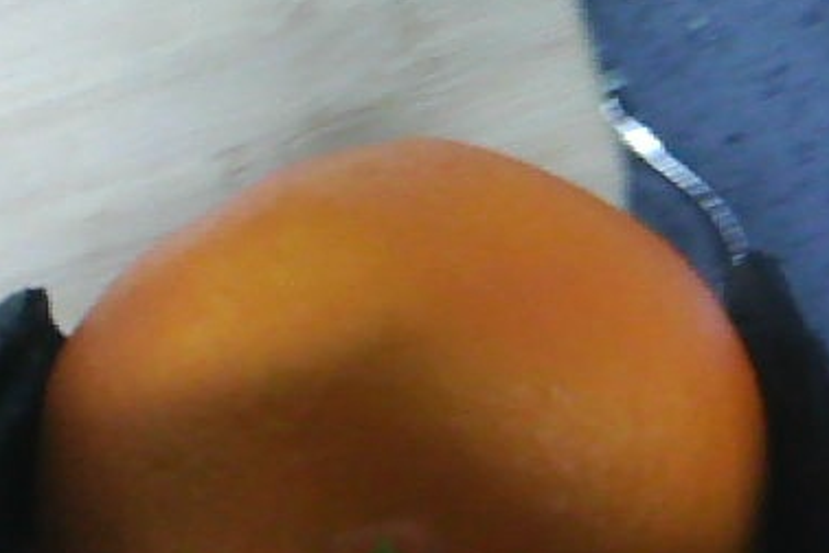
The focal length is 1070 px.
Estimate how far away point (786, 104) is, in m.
0.217
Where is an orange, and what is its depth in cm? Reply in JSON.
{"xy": [404, 437], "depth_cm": 8.3}
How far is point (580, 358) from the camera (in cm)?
8.7
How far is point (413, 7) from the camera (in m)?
0.205
